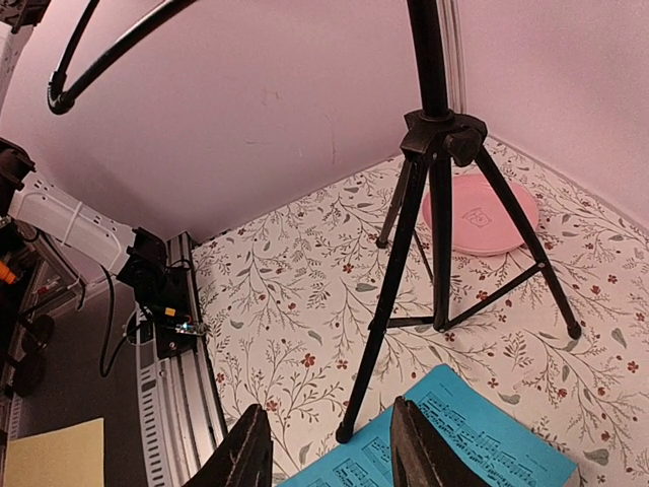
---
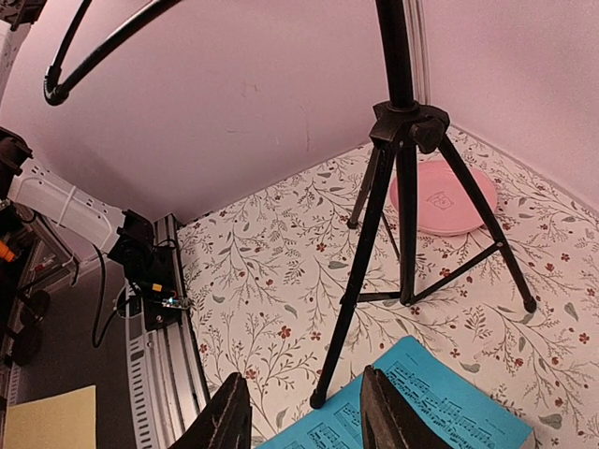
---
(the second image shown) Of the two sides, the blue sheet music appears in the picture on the right.
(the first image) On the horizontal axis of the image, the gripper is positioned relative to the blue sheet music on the left.
